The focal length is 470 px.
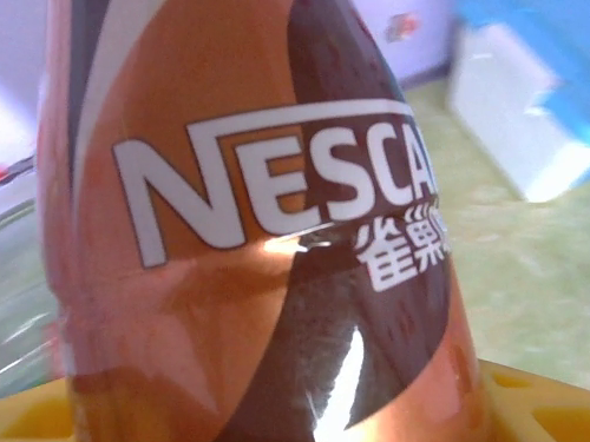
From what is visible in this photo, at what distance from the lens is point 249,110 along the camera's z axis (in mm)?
61

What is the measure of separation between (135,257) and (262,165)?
0.80 inches

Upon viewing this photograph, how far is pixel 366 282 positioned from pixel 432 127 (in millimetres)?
592

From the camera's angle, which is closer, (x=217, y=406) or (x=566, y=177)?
(x=217, y=406)

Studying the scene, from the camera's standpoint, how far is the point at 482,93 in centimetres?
52.6

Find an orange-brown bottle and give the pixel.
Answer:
(263, 217)

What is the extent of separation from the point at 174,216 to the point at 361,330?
28mm

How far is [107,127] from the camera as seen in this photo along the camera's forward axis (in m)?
0.063

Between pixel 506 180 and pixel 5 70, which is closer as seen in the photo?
pixel 5 70

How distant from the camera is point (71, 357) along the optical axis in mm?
65

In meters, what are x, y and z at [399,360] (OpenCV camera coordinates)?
(0.014, 0.018, 0.061)

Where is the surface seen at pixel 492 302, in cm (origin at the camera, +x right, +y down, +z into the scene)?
(21.8, 9.0, 50.6)

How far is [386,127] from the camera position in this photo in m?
0.068

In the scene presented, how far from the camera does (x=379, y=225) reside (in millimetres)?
63

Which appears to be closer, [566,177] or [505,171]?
[566,177]

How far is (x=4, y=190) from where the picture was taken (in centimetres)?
27.3

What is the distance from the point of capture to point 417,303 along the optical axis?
6.4 cm
